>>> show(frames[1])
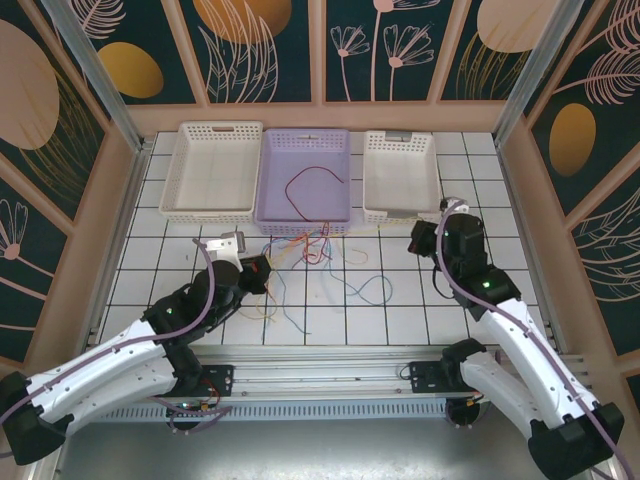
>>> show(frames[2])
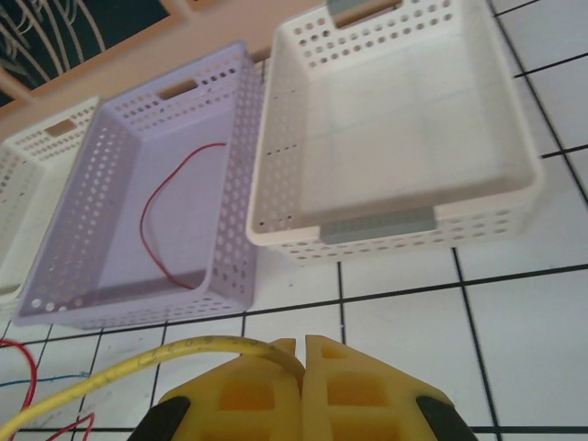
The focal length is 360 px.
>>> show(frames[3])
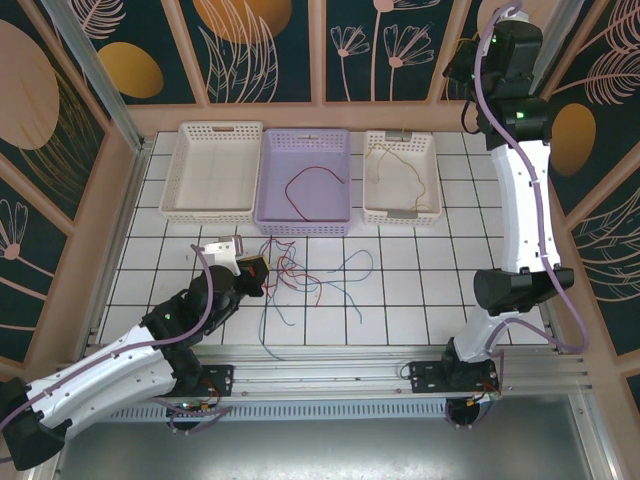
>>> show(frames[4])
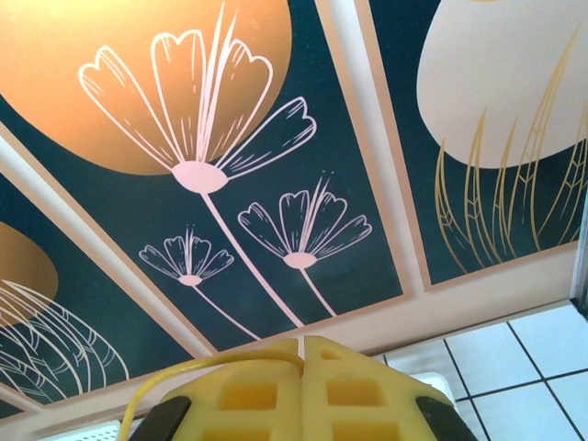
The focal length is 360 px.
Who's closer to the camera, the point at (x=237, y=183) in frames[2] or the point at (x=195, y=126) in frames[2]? point at (x=237, y=183) in frames[2]
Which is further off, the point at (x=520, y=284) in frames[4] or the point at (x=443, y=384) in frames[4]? point at (x=520, y=284) in frames[4]
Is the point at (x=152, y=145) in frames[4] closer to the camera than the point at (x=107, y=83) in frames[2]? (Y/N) Y
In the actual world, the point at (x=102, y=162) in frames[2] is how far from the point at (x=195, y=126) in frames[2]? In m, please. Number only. 0.142
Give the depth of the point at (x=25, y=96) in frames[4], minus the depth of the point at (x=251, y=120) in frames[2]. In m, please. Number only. -0.098
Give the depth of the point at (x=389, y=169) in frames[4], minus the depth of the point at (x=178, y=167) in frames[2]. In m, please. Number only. -0.104
